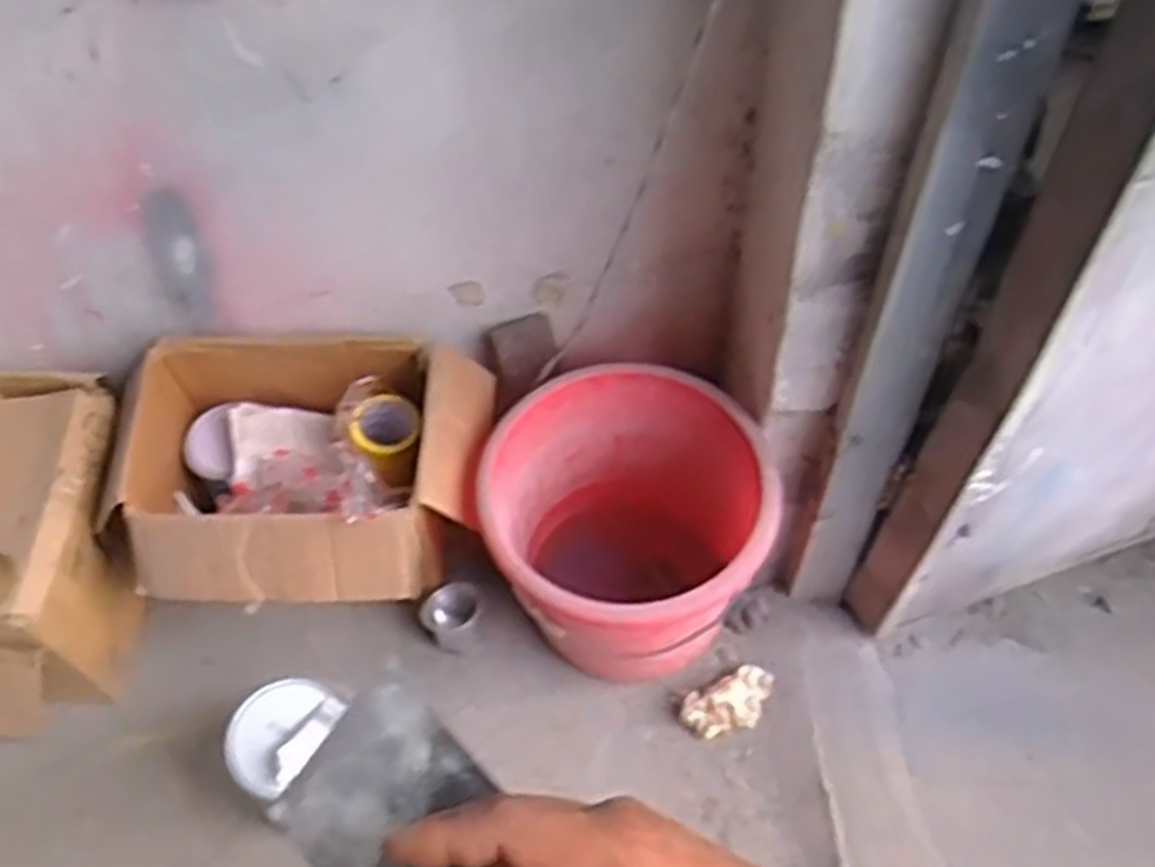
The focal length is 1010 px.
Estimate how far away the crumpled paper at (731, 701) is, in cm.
139.8
